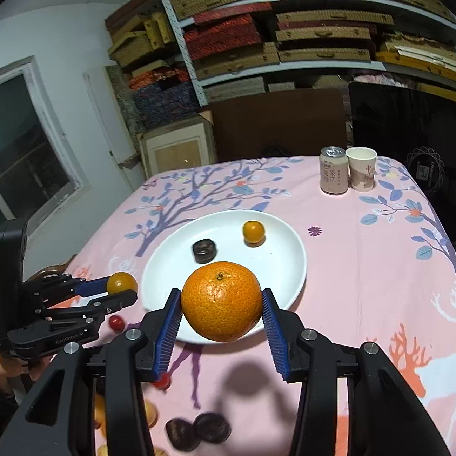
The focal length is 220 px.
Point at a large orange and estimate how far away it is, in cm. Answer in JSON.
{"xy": [221, 293], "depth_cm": 10.2}
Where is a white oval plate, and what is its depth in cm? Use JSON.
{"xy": [278, 263], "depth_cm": 32.2}
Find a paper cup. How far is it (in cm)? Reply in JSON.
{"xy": [362, 159], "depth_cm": 34.5}
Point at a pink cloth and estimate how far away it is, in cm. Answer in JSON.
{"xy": [385, 279], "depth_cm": 24.1}
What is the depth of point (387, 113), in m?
0.730
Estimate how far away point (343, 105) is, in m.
0.896
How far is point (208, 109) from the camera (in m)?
1.223
